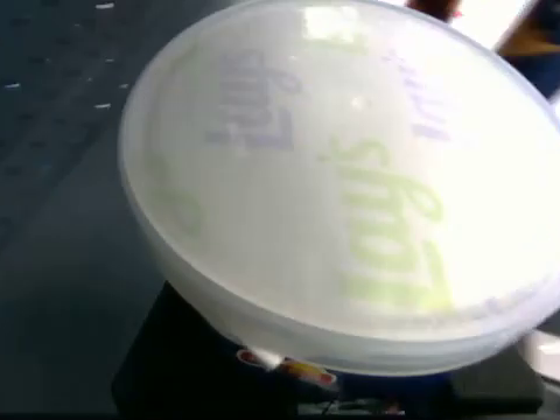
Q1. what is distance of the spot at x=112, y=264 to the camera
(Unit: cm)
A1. roughly 25.7 centimeters

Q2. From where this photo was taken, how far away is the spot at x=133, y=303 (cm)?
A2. roughly 24.4 centimeters

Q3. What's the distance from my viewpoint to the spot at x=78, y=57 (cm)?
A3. roughly 27.8 centimeters

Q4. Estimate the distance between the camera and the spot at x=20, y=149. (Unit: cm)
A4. roughly 24.7 centimeters

